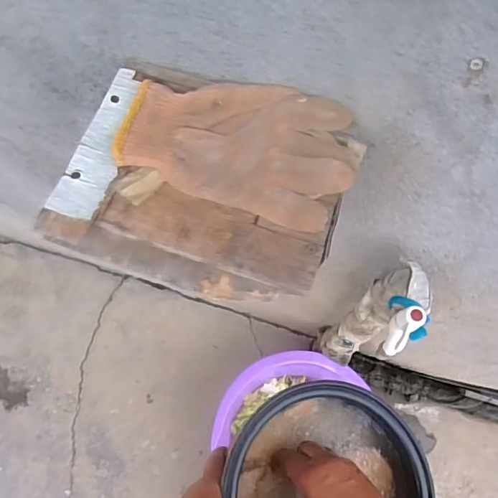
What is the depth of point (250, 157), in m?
0.414
